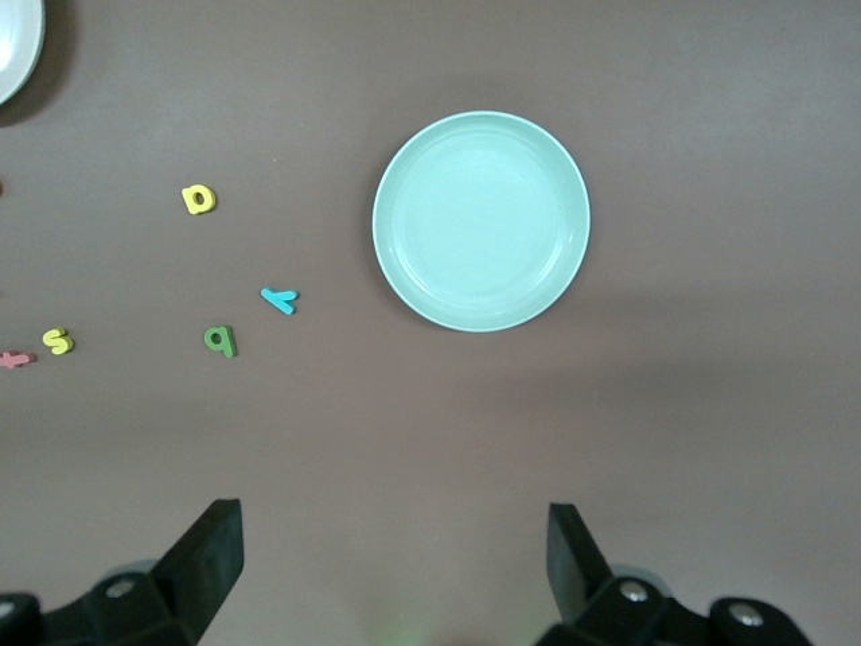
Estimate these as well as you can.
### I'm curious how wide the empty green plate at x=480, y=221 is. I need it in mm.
199 millimeters

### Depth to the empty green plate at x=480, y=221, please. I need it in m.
0.493 meters

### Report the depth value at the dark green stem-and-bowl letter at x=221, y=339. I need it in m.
0.520 meters

